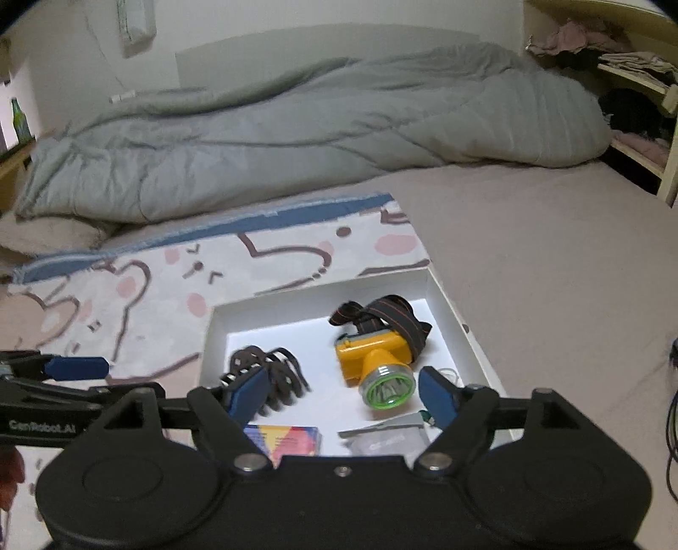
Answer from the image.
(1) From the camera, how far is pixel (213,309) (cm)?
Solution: Approximately 34.8 cm.
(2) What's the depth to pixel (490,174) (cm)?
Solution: Approximately 66.3 cm.
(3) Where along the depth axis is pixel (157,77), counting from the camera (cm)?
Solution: Approximately 78.9 cm.
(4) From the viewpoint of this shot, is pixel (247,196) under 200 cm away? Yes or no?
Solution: yes
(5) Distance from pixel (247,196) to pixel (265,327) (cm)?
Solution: They're about 36.7 cm apart.
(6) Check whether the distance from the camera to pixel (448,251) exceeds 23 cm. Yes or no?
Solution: yes
